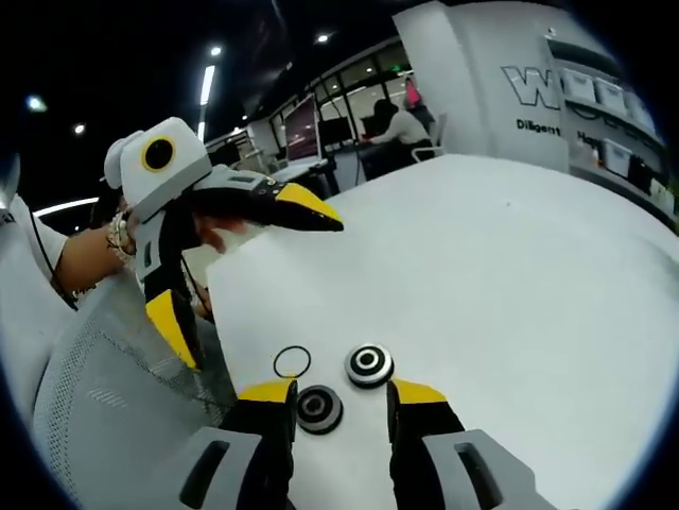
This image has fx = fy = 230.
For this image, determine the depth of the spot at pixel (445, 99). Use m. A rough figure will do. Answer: ~1.60 meters
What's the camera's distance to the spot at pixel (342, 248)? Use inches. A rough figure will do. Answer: ~16 inches
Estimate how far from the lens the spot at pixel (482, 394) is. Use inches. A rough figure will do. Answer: ~5 inches
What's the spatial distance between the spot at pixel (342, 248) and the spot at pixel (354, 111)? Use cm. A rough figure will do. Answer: ~405 centimeters
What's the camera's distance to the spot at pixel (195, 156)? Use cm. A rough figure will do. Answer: ~13 centimeters
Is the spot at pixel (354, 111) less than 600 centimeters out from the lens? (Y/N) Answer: Y
